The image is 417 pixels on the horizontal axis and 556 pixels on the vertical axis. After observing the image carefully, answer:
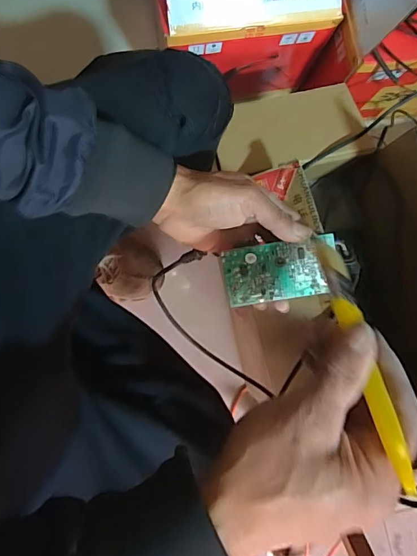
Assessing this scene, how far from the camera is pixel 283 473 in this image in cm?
27.0

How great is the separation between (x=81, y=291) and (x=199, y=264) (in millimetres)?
507

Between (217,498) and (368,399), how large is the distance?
0.100 m

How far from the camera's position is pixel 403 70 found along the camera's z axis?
2.069 ft

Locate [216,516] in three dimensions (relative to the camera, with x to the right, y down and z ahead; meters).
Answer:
(0.002, 0.113, 0.275)

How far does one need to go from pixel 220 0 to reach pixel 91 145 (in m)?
0.401

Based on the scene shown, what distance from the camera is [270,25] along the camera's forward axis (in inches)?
22.72

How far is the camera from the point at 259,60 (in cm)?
66.8

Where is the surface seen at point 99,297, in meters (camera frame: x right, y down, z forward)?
(-0.154, 0.012, 0.619)

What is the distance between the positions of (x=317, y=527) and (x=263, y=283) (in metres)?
0.178

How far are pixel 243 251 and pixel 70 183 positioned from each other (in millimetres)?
161

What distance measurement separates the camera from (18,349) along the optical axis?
39.4 cm

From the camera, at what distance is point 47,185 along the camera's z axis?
0.307 meters

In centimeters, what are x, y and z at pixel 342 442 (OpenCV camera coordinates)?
(7.3, 8.0, 28.0)

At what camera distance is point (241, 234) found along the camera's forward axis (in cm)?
41.9

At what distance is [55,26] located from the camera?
0.850 meters

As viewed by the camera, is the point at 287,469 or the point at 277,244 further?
the point at 277,244

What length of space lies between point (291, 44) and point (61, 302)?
0.548 meters

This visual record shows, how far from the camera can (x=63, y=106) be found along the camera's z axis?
296 mm
